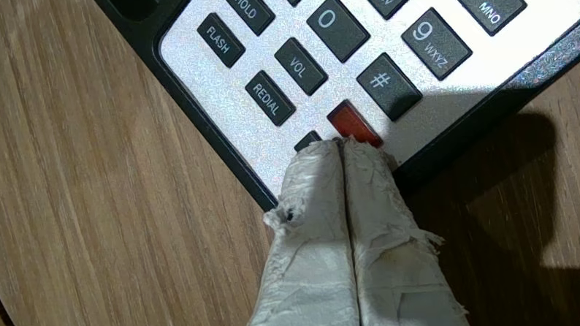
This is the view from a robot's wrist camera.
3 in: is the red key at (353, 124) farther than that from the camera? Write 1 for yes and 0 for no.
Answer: 1
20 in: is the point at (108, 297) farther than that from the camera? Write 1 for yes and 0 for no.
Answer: 0
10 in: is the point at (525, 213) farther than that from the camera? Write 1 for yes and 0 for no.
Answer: 0
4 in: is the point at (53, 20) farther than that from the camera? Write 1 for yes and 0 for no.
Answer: 1
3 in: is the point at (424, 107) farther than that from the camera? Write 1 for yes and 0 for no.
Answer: 1
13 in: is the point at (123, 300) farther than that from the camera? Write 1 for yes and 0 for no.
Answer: 0
